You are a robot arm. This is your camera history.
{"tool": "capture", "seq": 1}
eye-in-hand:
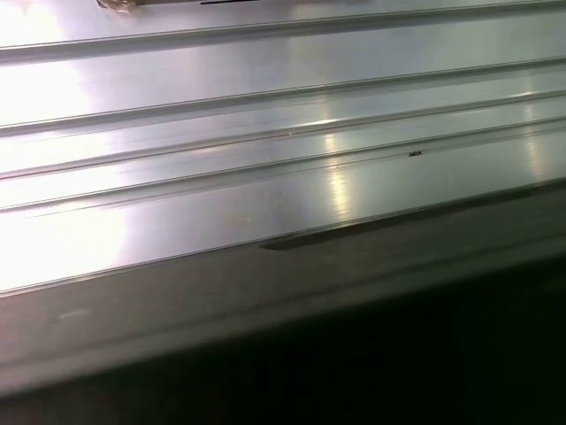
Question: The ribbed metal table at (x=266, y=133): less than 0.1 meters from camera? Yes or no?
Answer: No

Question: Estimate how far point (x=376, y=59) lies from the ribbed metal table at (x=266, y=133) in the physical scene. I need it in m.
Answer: 0.081 meters

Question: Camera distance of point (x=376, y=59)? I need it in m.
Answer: 0.210 meters

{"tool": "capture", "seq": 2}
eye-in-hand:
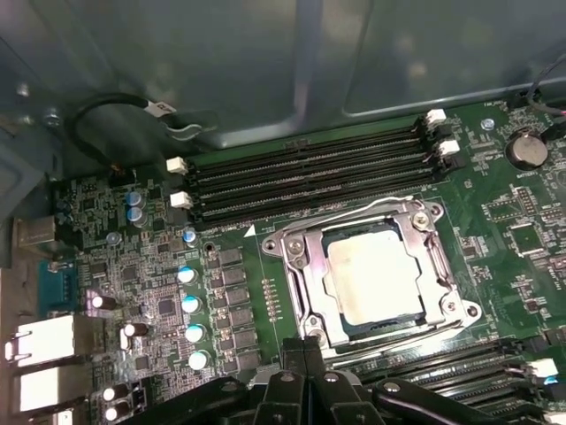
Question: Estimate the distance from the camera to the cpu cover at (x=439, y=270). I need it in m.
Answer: 0.180 meters

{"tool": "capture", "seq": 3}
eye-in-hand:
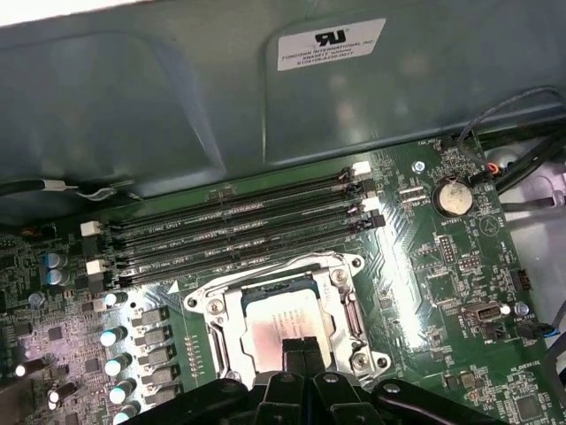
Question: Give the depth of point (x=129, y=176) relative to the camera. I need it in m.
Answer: 0.174 meters

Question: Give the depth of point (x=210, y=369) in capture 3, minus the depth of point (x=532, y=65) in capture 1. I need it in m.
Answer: -0.046 meters

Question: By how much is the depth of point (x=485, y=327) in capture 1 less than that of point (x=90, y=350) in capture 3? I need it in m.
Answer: 0.100 meters

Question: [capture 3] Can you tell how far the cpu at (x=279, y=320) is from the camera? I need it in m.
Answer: 0.186 meters

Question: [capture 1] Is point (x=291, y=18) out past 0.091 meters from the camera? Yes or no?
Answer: Yes

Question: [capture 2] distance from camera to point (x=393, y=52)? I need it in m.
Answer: 0.164 meters

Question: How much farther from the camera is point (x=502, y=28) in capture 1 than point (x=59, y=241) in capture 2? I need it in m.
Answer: 0.059 meters

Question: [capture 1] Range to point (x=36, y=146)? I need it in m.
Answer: 0.178 meters

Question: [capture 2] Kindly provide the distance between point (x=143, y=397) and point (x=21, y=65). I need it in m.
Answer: 0.143 meters

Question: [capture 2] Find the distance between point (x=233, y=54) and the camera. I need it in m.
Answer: 0.147 meters

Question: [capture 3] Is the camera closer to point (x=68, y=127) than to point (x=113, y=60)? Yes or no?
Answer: No

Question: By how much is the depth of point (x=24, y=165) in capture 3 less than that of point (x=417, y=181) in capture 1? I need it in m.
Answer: 0.089 meters

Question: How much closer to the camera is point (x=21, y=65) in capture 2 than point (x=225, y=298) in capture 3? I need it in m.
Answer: 0.064 meters

